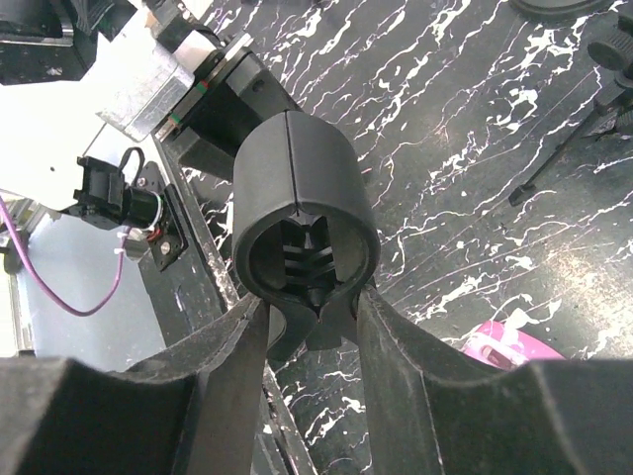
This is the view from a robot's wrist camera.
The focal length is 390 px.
What's the depth to the tripod? Round it. Tell me briefly.
Depth: 18 centimeters.
What's the left-right separation from the fingertips to the tripod? Round it. Tell me briefly.
For the tripod: 14 centimeters right.
